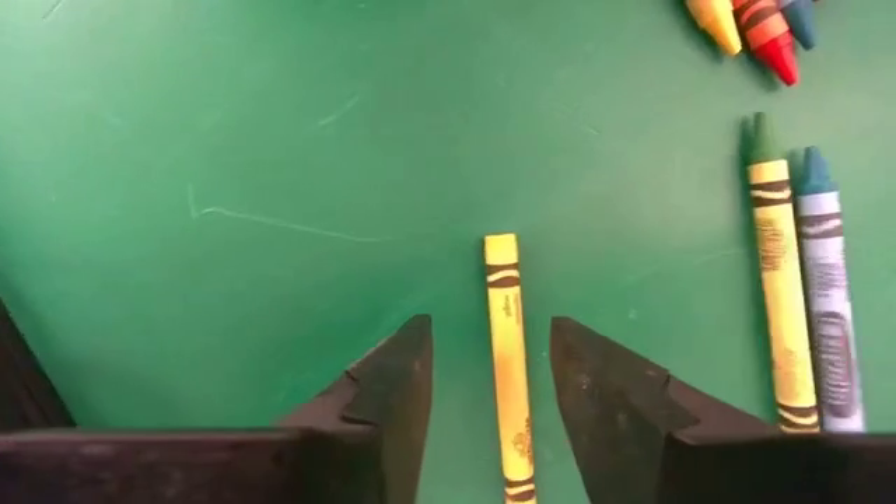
Q: The grey-blue crayon at [822, 293] would fall on which page of a book spread, left or right, if the image is printed mirrored?
a: right
b: left
A: b
Q: Were the grey-blue crayon at [822, 293] dragged directly away from the gripper, would it drift left or right in this view?
a: left
b: right
A: b
